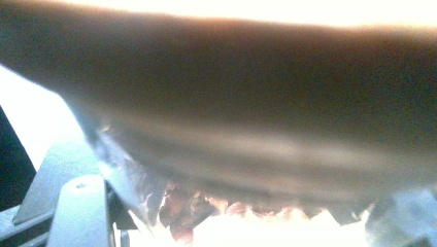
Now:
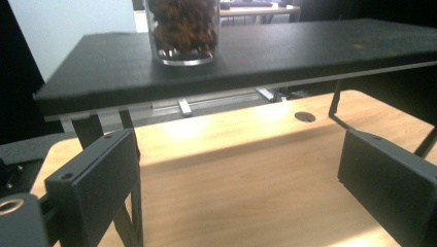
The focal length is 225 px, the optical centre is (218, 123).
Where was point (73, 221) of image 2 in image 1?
on the gripper
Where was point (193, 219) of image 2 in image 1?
out of view
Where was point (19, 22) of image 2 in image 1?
out of view
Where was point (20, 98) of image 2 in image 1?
out of view
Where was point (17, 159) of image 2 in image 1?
out of view
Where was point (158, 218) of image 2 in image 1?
out of view
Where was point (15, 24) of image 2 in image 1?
out of view
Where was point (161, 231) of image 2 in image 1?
out of view
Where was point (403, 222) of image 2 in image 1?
on the gripper
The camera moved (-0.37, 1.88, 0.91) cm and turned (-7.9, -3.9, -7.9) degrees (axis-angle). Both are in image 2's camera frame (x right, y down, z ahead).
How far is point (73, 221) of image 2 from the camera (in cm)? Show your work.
Match in image 1: it moves with the camera, so can't triangulate
Estimated depth ≈ 5.9 cm
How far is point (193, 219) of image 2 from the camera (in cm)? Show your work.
Match in image 1: out of view, so can't triangulate
Estimated depth ≈ 29.2 cm
